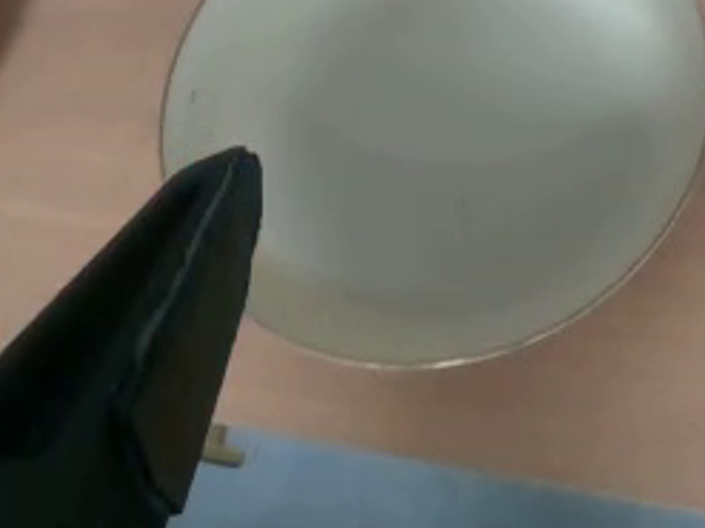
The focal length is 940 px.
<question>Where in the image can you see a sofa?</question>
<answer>No sofa in this image</answer>
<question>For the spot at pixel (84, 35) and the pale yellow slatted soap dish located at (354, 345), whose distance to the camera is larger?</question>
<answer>Not found</answer>
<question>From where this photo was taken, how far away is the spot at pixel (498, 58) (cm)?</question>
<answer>25.9 centimeters</answer>
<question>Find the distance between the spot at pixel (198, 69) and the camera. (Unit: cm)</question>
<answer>28.4 centimeters</answer>
